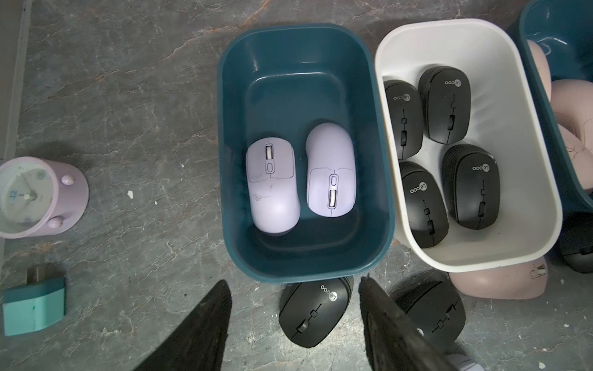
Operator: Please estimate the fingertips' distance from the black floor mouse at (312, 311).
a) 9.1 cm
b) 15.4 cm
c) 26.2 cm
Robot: b) 15.4 cm
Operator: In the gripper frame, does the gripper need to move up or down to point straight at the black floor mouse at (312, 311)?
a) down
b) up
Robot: a) down
